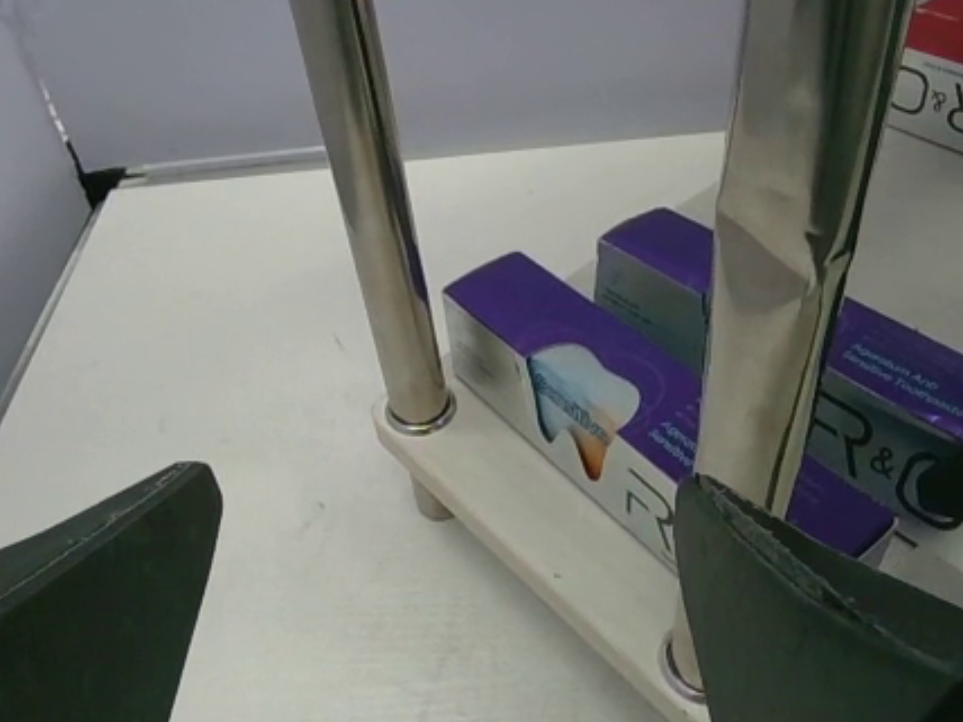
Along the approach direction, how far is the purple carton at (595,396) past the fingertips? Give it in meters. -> 0.115 meters in the pointing direction.
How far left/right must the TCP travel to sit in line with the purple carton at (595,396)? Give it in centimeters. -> Maybe 4.7 centimeters right.
